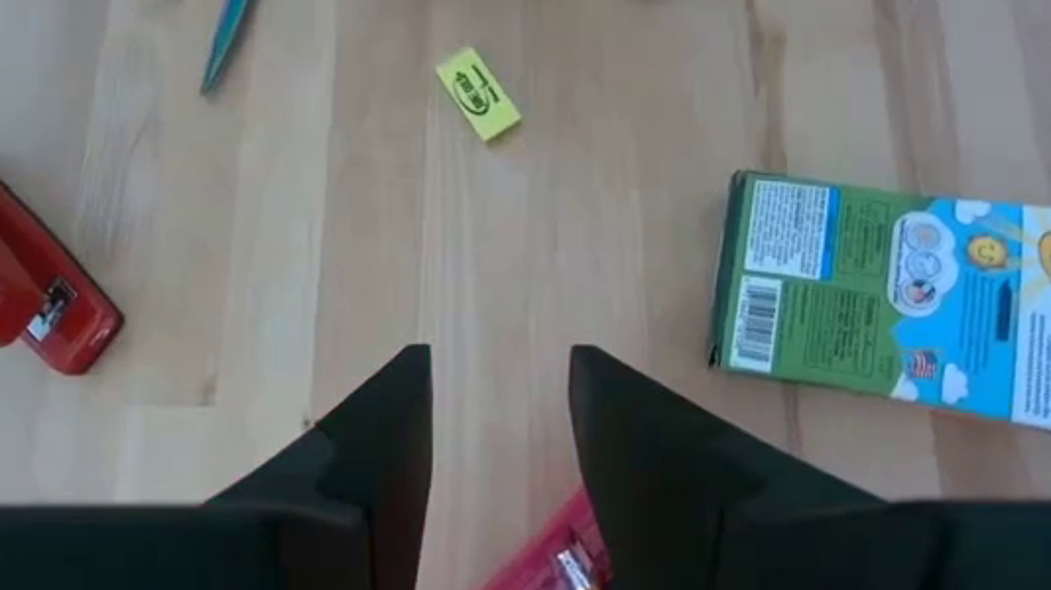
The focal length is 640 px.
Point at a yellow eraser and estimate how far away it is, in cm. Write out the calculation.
Location: (479, 95)
Edges: (458, 107), (497, 81)
Size in the image = √((497 - 458)² + (107 - 81)²) = 47 px
Physical size ≈ 2.1 cm
Depth = focal length × physical size / size in the image = 640 × 2.1 / 47 = 28.6 cm
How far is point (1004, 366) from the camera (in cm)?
19.4
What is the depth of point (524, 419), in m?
0.252
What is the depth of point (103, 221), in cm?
32.1
